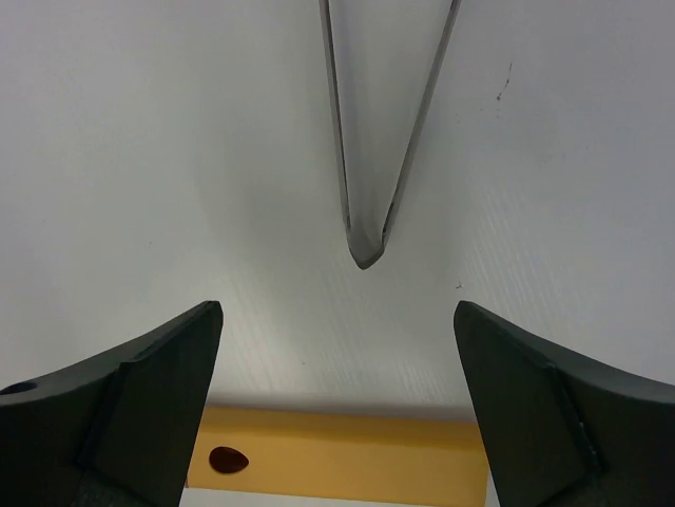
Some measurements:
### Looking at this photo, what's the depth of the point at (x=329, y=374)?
287 millimeters

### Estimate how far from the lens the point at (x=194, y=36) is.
264 millimeters

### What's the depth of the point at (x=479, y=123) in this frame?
258 millimeters

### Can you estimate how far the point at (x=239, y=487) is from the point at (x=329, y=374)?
95 millimeters

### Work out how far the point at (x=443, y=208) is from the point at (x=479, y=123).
57 millimeters

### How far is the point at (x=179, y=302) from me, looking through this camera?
289 millimeters

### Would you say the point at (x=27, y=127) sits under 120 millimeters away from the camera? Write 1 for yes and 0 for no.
0

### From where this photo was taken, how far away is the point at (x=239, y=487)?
274 millimeters

